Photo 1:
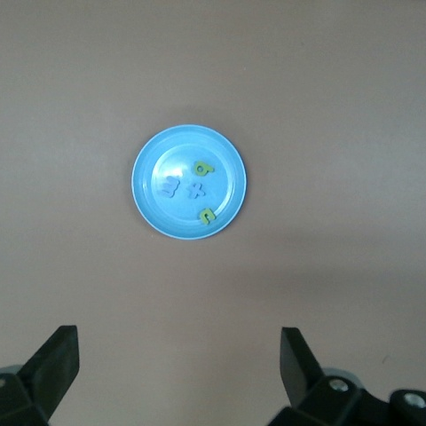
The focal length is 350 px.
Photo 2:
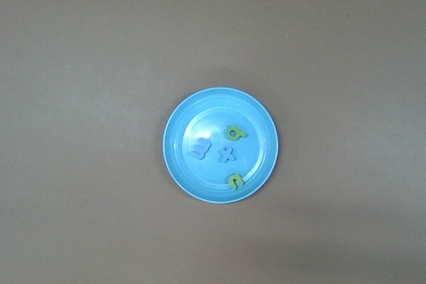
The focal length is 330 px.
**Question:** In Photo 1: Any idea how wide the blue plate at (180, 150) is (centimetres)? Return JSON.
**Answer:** {"value_cm": 20.2}

